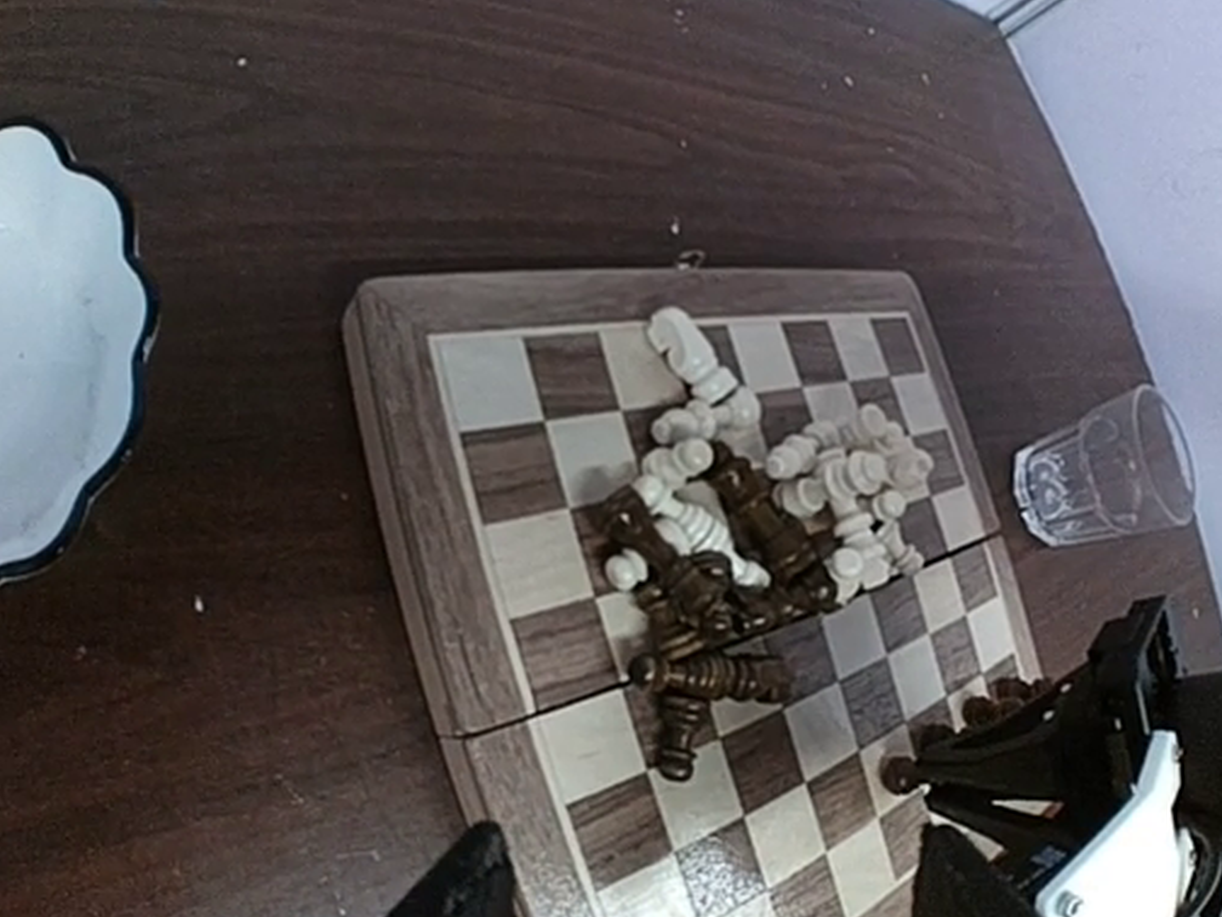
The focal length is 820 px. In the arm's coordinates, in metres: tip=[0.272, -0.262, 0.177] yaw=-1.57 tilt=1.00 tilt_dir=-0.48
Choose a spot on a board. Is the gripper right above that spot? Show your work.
Board: at (510, 394)
Going straight down, the gripper lands at: (389, 802)
Gap right in the picture ≈ 0.018 m
Gap up in the picture ≈ 0.130 m
Picture right, in the arm's axes = (cos(yaw), sin(yaw)) = (cos(-1.57), sin(-1.57)) = (0.001, -1.000)
Picture up, in the arm's axes = (-sin(yaw), cos(yaw)) = (1.000, 0.001)
Move = gap right * picture right + gap up * picture up = 0.018 * (0.001, -1.000) + 0.130 * (1.000, 0.001) = (0.130, -0.018) m
New position = tip + move = (0.272, -0.262) + (0.130, -0.018) = (0.402, -0.280) m
Length of the move = sqrt(0.130^2 + (-0.018)^2) = 0.131 m
Lined up (within 0.02 m)? 0.131 >= 0.02, so no
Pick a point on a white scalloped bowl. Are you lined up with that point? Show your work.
White scalloped bowl: at (32, 299)
Going straight down, the gripper lands at: (389, 802)
Gap right in the picture ≈ -0.140 m
Gap up in the picture ≈ 0.123 m
Picture right, in the arm's axes = (cos(yaw), sin(yaw)) = (cos(-1.57), sin(-1.57)) = (0.001, -1.000)
Picture up, in the arm's axes = (-sin(yaw), cos(yaw)) = (1.000, 0.001)
Move = gap right * picture right + gap up * picture up = -0.140 * (0.001, -1.000) + 0.123 * (1.000, 0.001) = (0.123, 0.140) m
New position = tip + move = (0.272, -0.262) + (0.123, 0.140) = (0.395, -0.122) m
Length of the move = sqrt(0.123^2 + 0.140^2) = 0.186 m
Lined up (within 0.02 m)? 0.186 >= 0.02, so no
